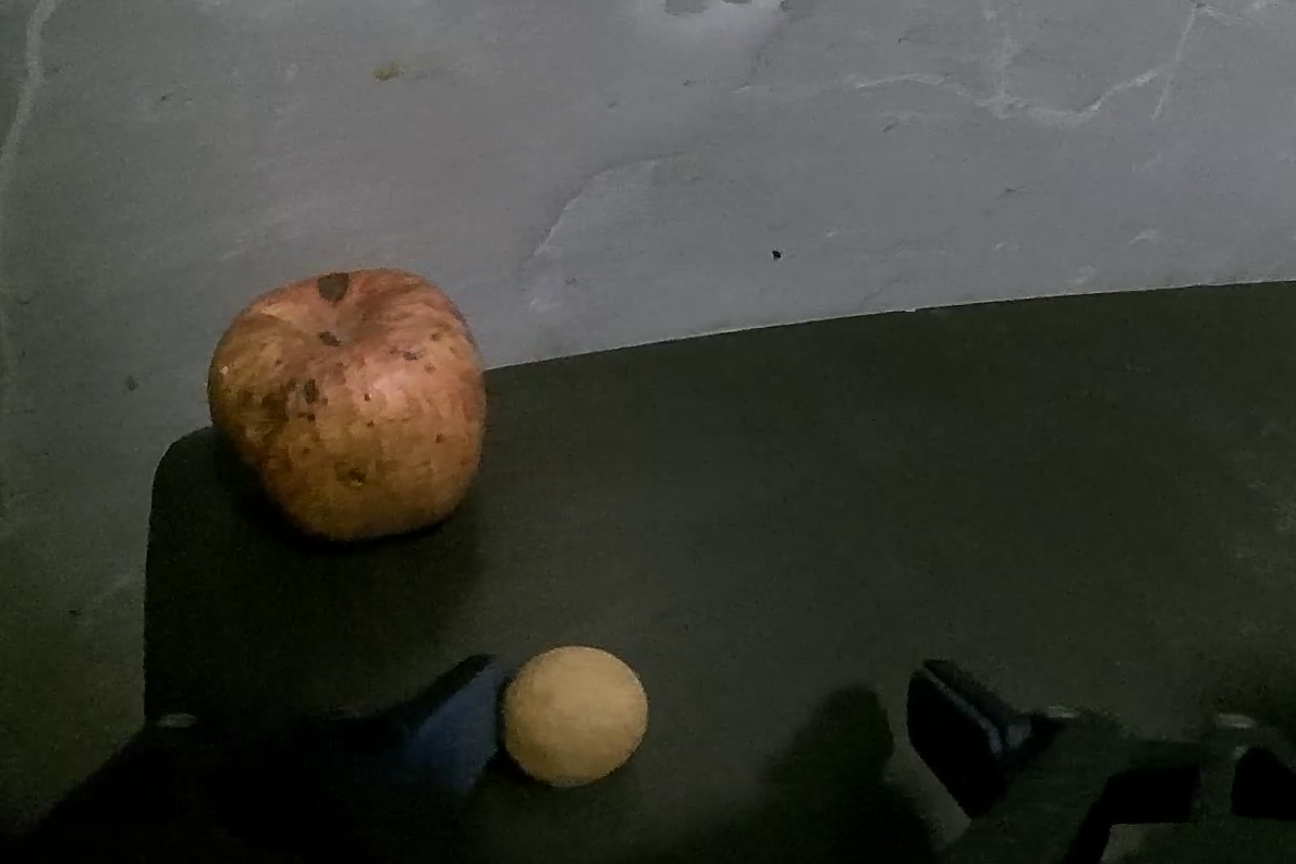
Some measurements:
Q: Which side of the red speckled apple needs a block so the small round yellow fruit at (575, 715) can't slide sideways into it, right or left, from the camera's view?
A: Right.
Q: Interpolating halfway from the small round yellow fruit at (575, 715) toward the red speckled apple, is the new point to the left or right of where you started?
A: Left.
